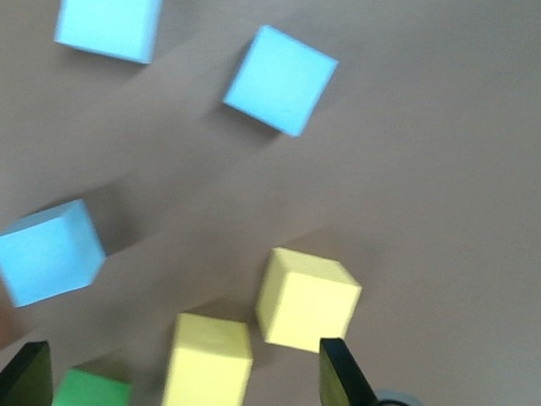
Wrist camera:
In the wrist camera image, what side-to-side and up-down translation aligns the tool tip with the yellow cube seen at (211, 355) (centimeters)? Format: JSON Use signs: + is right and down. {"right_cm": 0.9, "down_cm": 10.5}
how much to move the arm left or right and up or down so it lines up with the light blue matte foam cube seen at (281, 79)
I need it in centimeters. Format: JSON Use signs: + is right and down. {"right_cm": 6.0, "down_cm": -11.4}
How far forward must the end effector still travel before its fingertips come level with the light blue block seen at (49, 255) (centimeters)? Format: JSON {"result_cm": 18.7}
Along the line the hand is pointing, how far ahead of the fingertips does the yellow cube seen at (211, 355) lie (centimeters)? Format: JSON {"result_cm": 19.5}
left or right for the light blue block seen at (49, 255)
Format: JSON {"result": "left"}
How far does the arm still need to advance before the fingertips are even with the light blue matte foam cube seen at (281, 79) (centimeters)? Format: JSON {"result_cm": 17.9}
